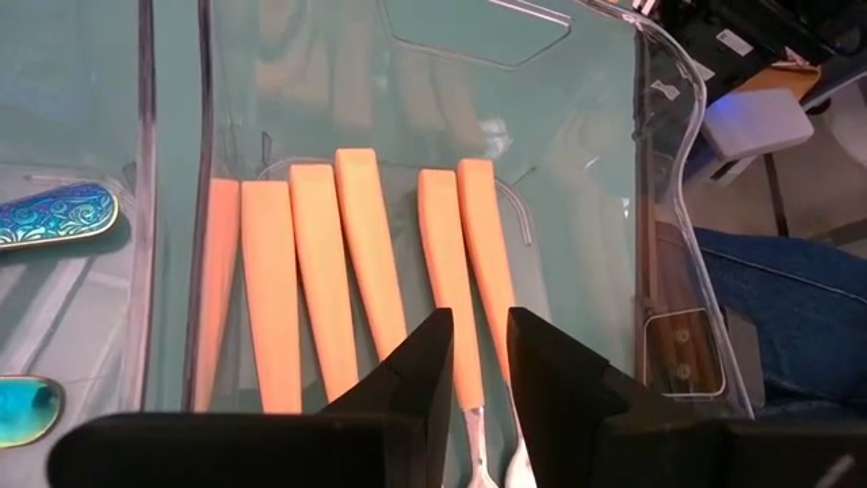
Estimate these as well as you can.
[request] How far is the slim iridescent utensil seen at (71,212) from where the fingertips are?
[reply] roughly 6.0 in
